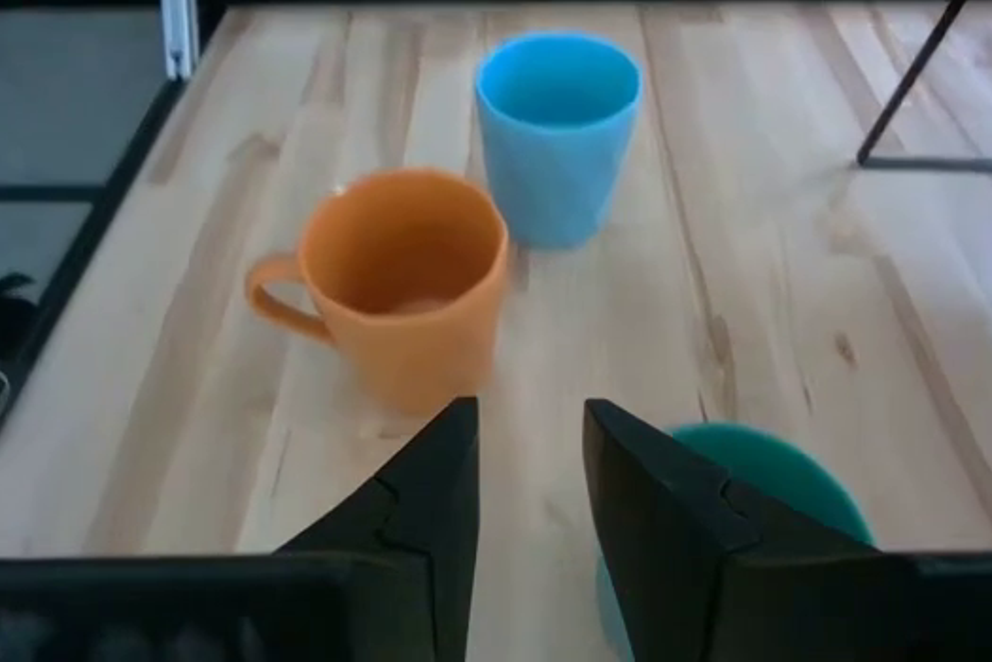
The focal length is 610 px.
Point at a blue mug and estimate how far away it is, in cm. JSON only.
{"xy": [560, 78], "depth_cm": 35.1}
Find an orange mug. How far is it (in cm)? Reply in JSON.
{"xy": [397, 263], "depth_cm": 30.4}
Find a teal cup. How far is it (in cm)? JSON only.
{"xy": [762, 460], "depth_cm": 19.8}
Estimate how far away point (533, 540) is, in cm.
27.6
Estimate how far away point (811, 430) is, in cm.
30.2
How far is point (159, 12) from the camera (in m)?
0.553
